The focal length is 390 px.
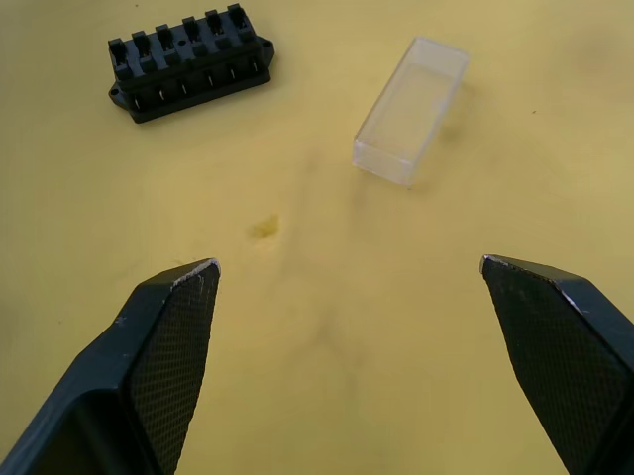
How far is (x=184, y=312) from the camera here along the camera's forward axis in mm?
77

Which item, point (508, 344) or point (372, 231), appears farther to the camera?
point (372, 231)

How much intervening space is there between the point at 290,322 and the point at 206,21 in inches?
7.24

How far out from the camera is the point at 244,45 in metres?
0.224

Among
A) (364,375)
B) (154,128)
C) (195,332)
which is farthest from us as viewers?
(154,128)

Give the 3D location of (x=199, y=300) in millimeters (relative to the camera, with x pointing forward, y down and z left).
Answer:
(88, 14, 26)

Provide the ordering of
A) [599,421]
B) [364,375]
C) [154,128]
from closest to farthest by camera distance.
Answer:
[599,421]
[364,375]
[154,128]

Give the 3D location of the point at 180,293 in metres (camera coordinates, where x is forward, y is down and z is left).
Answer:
(0.074, 0.011, 0.026)

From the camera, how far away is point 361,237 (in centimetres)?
19.9

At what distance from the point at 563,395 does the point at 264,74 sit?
229 mm

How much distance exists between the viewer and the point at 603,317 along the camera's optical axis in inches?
2.55

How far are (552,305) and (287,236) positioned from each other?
0.463 ft

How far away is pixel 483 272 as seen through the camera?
4.13 inches

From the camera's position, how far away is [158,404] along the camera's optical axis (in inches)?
2.54

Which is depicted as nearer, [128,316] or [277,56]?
[128,316]

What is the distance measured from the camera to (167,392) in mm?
68

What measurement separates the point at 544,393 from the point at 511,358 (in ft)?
0.045

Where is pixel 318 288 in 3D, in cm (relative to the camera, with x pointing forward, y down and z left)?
(18.8, 2.4, -0.2)

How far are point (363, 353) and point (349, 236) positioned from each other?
0.059 m

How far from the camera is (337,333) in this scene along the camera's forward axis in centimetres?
17.7

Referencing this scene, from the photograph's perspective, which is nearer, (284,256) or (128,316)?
(128,316)

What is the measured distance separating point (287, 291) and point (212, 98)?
135 mm

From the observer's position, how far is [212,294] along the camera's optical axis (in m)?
0.099
